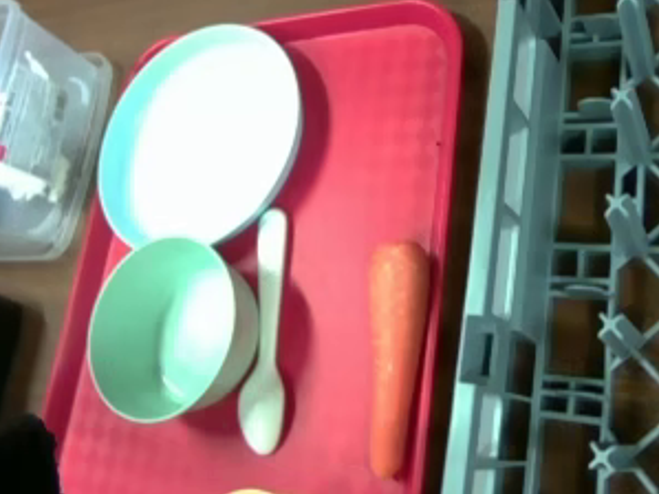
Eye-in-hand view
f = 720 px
Point [247, 186] is it farther from camera than point [494, 113]? (yes/no) yes
point [272, 54] vs point [510, 488], which is further away
Answer in a sentence. Of point [272, 54] and point [510, 488], the more remote from the camera is point [272, 54].
Of point [84, 345] and point [234, 303], which is a longer way from the camera? Tell me briefly. For point [84, 345] versus point [234, 303], the deeper object is point [84, 345].
Camera distance of point [342, 40]? Tell me briefly. The image puts point [342, 40] at a depth of 51.3 cm.
